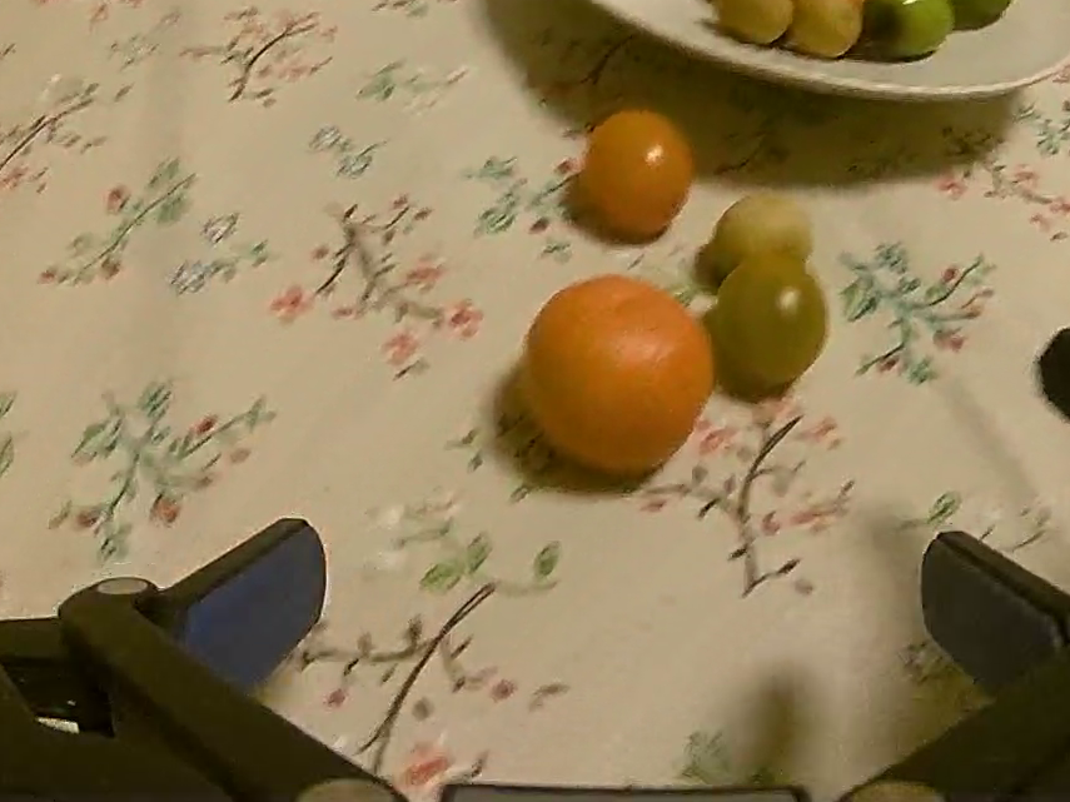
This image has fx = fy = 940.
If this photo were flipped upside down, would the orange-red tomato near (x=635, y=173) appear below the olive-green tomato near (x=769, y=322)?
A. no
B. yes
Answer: B
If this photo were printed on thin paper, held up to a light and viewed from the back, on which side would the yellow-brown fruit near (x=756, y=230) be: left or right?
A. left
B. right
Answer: A
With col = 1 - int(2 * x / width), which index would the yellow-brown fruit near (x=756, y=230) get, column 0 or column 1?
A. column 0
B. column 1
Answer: A
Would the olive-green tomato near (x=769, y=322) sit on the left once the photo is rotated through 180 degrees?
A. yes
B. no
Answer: A
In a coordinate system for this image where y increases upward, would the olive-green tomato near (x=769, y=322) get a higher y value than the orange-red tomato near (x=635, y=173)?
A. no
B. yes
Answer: A
